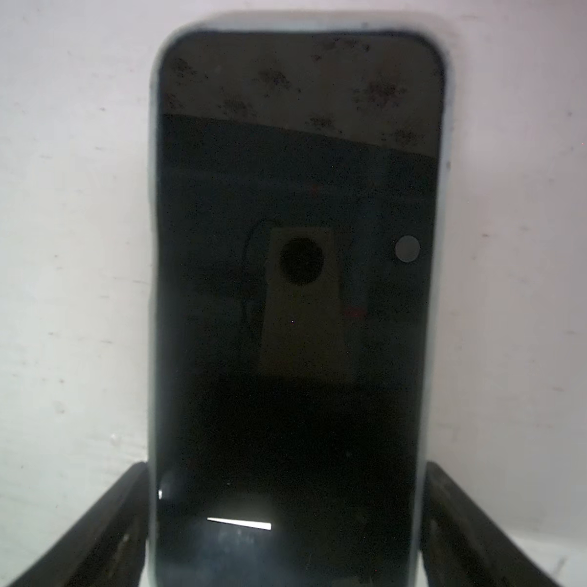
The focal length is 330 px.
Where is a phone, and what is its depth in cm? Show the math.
Pixel: (301, 121)
Edges: (155, 306), (428, 310)
Size in the image = √((428 − 155)² + (310 − 306)²) = 273 px
Real size ≈ 7.2 cm
Depth = focal length × real size / size in the image = 330 × 7.2 / 273 = 8.7 cm
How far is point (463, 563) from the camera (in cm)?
6.8
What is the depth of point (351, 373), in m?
0.085
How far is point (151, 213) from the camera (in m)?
0.095
